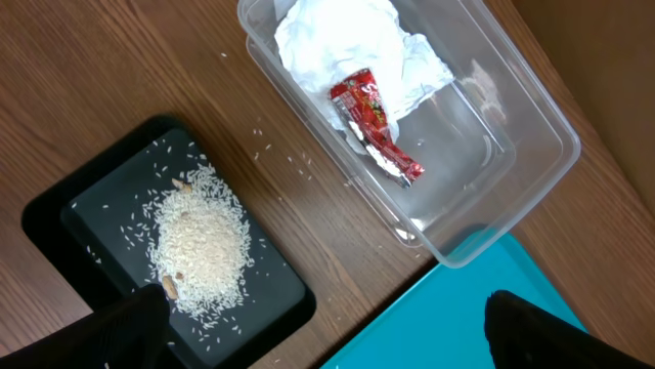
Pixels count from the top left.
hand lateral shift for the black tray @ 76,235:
27.9 cm to the left
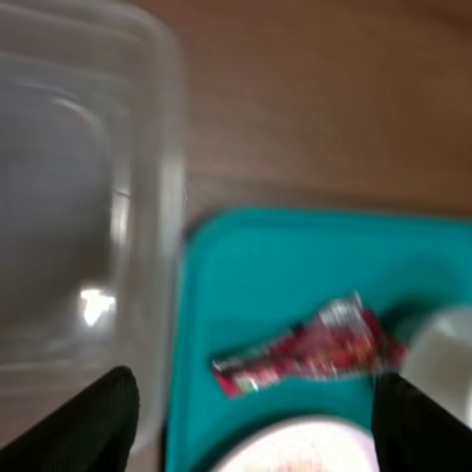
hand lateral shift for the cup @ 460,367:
14.4 cm to the right
